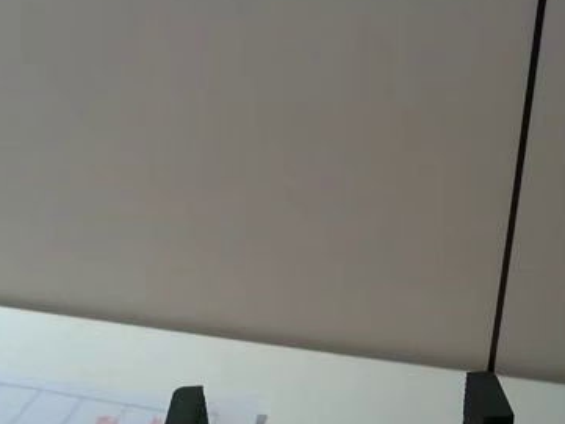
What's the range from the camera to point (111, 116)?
Roughly 40.8 cm.
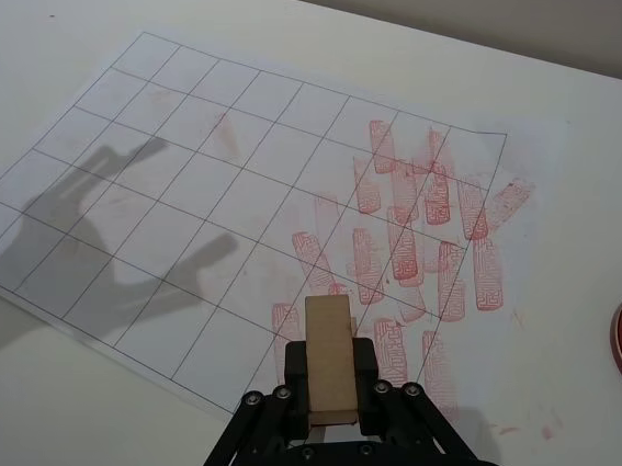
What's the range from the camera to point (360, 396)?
Roughly 15.0 cm.
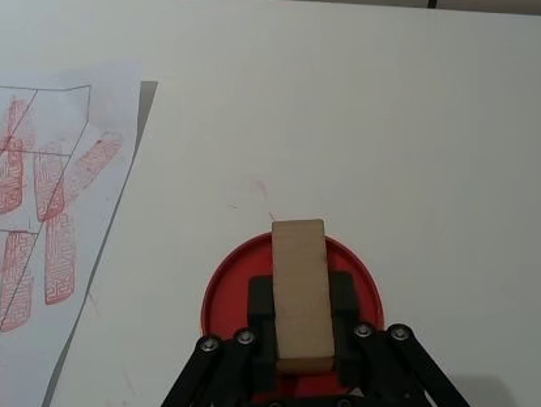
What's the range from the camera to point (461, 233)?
Roughly 20.0 cm.
